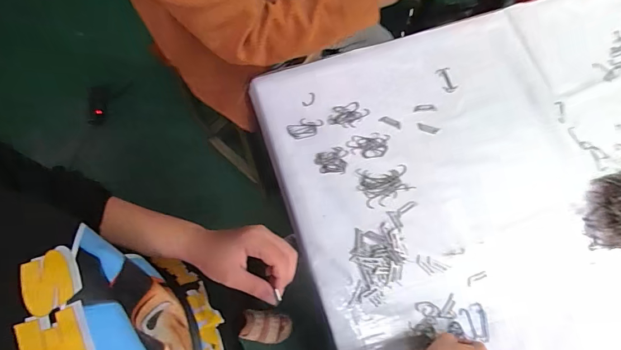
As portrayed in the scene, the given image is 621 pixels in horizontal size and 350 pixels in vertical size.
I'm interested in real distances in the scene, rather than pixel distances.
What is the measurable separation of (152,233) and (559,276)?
0.548 m

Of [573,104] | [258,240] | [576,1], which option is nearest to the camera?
[258,240]

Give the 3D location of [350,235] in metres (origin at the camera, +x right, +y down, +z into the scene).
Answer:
(0.060, 0.090, 0.542)

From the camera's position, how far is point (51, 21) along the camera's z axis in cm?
174.0

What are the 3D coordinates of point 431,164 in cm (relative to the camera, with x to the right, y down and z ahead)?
(19.0, -1.7, 57.7)

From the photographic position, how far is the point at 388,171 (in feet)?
1.878

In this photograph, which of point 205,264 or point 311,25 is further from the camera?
point 311,25

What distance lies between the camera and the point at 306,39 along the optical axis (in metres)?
0.501

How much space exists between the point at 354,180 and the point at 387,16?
119.1 centimetres

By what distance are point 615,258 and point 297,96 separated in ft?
1.755

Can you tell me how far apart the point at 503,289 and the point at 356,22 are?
1.385 ft

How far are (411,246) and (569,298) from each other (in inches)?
9.01

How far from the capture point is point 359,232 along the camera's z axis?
0.543 meters

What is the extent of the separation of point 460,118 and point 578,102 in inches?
8.11

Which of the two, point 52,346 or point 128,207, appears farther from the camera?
point 128,207

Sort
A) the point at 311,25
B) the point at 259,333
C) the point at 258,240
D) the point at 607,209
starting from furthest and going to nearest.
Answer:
the point at 259,333
the point at 607,209
the point at 311,25
the point at 258,240

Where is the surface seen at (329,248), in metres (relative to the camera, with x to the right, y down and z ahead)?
(0.027, 0.107, 0.534)

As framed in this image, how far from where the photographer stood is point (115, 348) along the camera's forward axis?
0.787ft

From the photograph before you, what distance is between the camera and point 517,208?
555mm

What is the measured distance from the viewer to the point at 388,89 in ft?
2.022

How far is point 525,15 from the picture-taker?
65.7 centimetres

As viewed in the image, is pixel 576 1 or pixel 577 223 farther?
pixel 576 1

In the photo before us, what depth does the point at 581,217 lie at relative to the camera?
0.552 m
